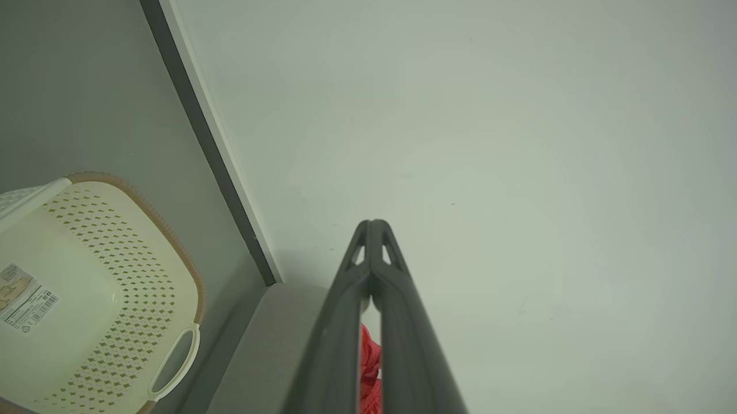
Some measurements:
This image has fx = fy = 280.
Of the spot at column 510, row 315 and the spot at column 217, row 328, the one sitting further away is the spot at column 510, row 315.
By my estimate, the spot at column 242, row 174 is 660 mm from the camera.
The distance from the camera to the spot at column 574, row 102 is 545 mm.
The estimated depth of the spot at column 562, row 144 from the camera is 591 mm.
